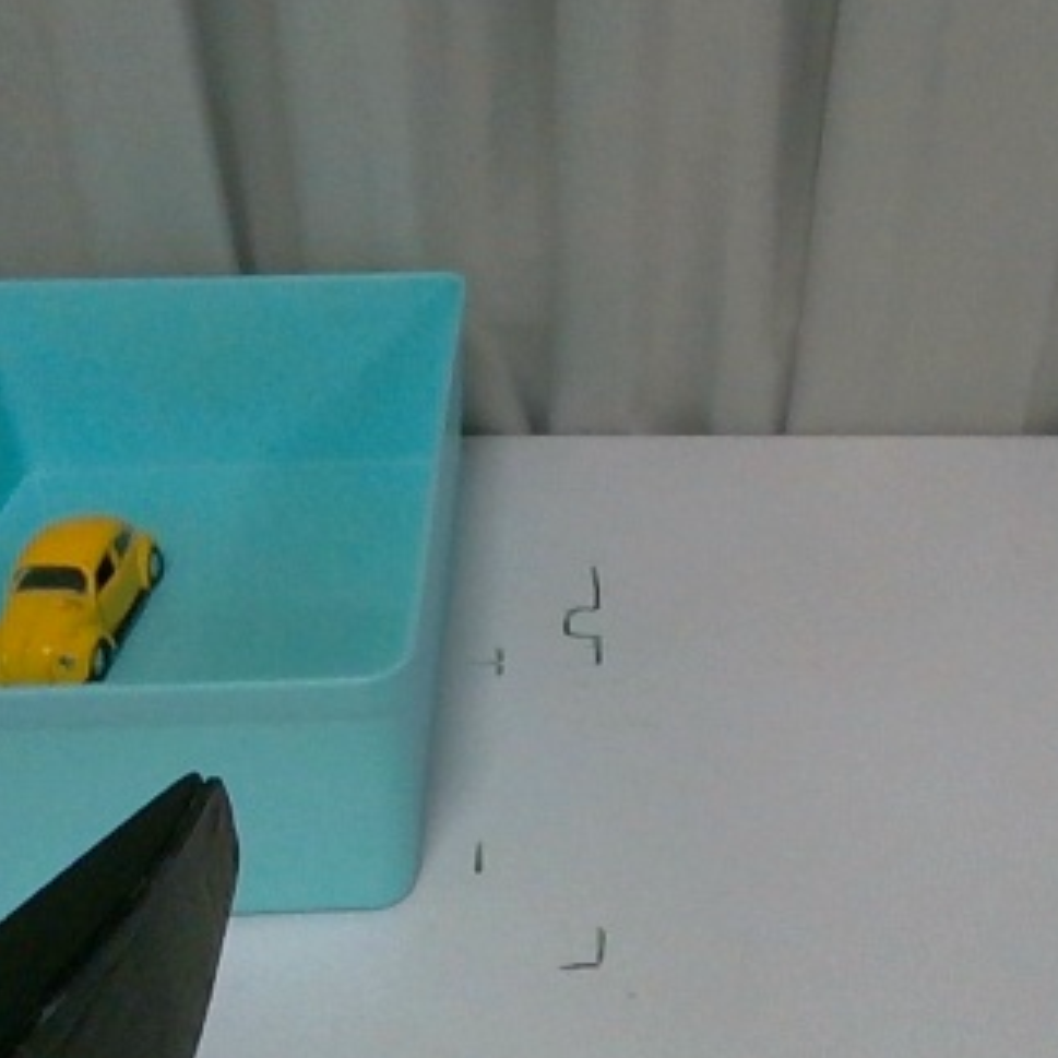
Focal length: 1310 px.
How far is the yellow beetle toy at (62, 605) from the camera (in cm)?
49.7
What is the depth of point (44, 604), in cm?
49.4
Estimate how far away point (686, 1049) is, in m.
0.38
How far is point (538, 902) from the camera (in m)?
0.42
